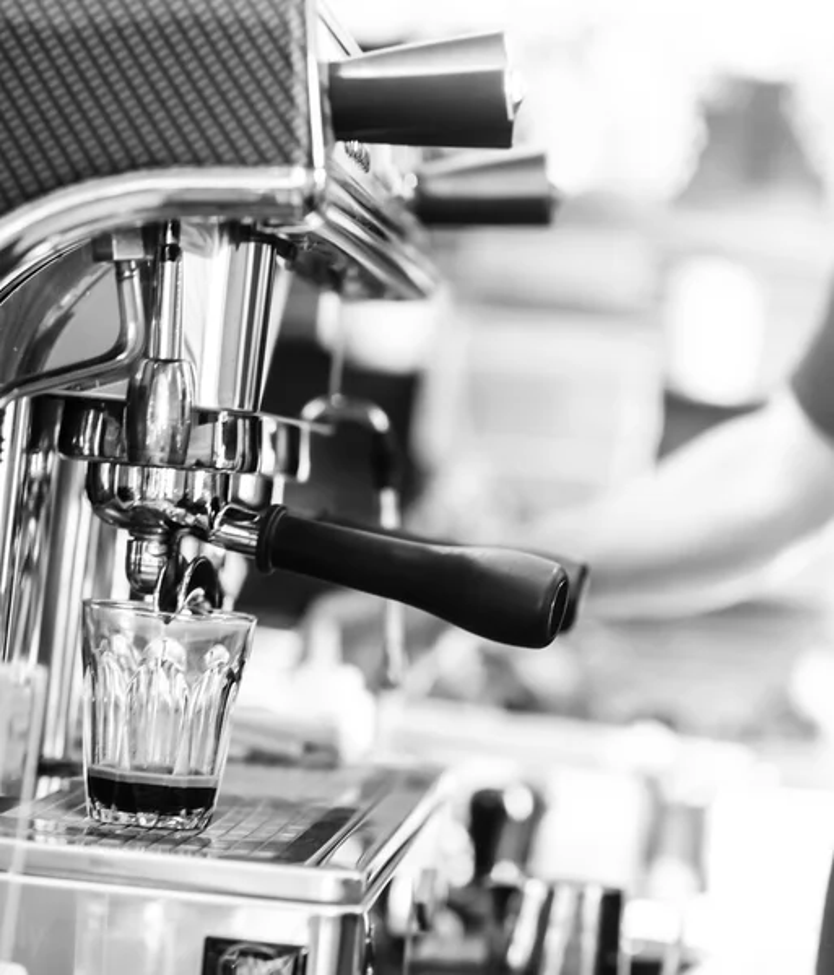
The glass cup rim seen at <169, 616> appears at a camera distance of 82cm.
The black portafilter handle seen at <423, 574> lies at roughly 81cm from the camera.
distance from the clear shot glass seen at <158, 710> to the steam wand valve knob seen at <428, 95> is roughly 25cm
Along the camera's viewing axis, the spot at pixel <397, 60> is 77cm out.
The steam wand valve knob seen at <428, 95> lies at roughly 77cm from the camera.
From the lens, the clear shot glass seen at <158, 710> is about 83cm away.
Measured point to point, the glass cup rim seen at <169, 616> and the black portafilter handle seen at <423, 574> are 10cm apart.
